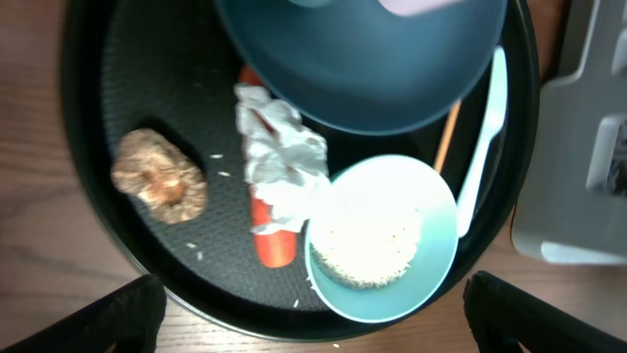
Q: Give the along-axis distance from the fingertip plane to the white plastic utensil at pixel x=497, y=94. Use a full sentence.
A: The approach depth from the fingertips to the white plastic utensil at pixel x=497, y=94 is about 21.5 cm.
Q: From the wrist camera view, how far is the round black tray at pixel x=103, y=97 from the fingertips? Use a full sentence.
A: Measured from the fingertips, the round black tray is 18.7 cm away.
Q: If the gripper were to line up with the white plastic utensil at pixel x=497, y=94, would it shift left or right? Use a full sentence.
A: From the hand's current position, the white plastic utensil at pixel x=497, y=94 is to the right.
Q: How far forward until the jaws are level with the white tissue? Use a full sentence.
A: Counting only the direction the gripper points, the white tissue is ahead of the jaw tips by 9.3 cm.
Q: Sideways, where's the white tissue compared to the fingertips? Use a full sentence.
A: The lateral move that lines the hand up with the white tissue is 1.6 cm left.
